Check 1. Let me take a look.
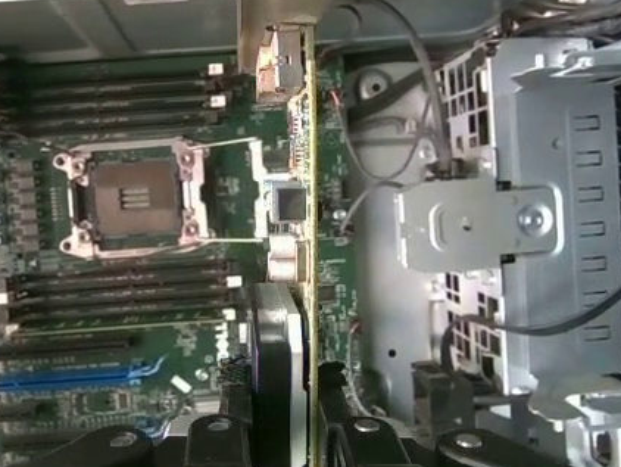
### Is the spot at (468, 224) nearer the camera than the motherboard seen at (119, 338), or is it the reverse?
The spot at (468, 224)

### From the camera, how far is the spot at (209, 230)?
371mm

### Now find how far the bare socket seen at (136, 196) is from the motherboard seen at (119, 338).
94mm

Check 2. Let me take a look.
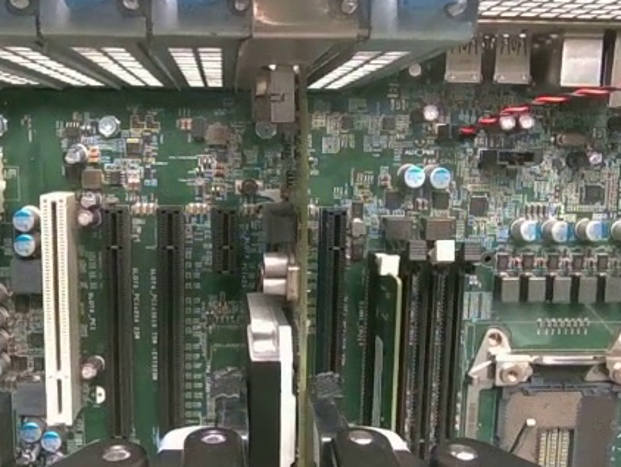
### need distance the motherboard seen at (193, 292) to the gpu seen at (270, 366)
85mm

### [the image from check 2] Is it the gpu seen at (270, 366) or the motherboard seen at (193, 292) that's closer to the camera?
The gpu

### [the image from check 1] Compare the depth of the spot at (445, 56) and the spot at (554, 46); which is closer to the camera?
The spot at (554, 46)

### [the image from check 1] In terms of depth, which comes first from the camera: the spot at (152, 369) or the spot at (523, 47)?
The spot at (523, 47)

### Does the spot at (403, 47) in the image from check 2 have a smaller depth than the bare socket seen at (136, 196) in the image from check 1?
Yep

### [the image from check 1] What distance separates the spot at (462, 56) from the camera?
351mm

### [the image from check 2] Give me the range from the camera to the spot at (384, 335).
215mm

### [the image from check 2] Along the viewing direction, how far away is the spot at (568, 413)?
250mm

